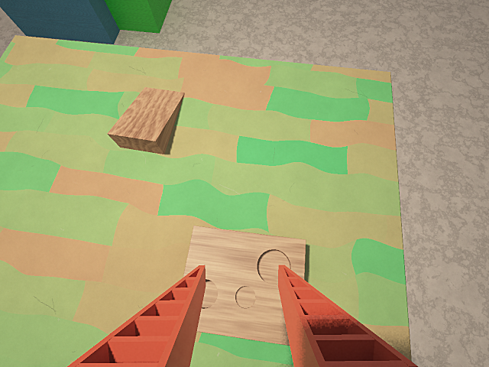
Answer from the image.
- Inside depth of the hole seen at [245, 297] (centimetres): 0.4
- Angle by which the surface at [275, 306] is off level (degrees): 0
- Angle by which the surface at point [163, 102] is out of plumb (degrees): 72
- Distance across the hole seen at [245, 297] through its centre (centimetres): 2.4
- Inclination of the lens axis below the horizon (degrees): 69
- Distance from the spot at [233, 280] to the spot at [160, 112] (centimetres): 27.9
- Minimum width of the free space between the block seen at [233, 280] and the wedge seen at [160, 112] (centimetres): 13.3
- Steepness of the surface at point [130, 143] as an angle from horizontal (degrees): 90
